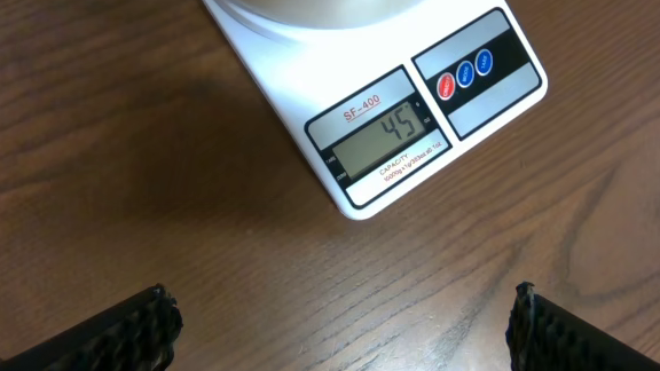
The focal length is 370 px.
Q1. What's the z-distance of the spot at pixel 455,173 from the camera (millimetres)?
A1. 225 mm

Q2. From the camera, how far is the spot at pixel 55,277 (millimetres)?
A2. 195 mm

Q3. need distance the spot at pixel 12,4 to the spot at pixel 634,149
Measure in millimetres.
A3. 390 mm

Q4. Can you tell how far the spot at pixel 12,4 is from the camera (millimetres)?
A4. 211 mm

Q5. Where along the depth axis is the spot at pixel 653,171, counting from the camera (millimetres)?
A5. 240 mm

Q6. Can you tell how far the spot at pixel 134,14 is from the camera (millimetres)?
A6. 217 mm

